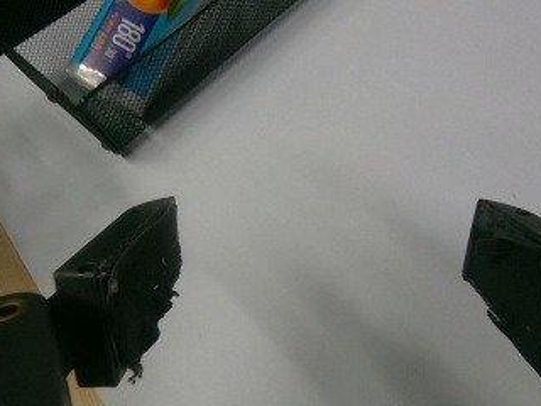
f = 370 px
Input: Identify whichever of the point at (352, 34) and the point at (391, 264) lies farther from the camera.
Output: The point at (352, 34) is more distant.
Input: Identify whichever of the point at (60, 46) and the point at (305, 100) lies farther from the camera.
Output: The point at (60, 46) is more distant.
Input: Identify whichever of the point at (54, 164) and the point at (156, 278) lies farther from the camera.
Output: The point at (54, 164) is more distant.
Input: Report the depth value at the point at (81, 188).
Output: That's 28.9cm.
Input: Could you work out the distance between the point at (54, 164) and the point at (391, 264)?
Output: 27.9cm or so.
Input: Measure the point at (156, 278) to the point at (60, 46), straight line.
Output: Estimated: 43.3cm.
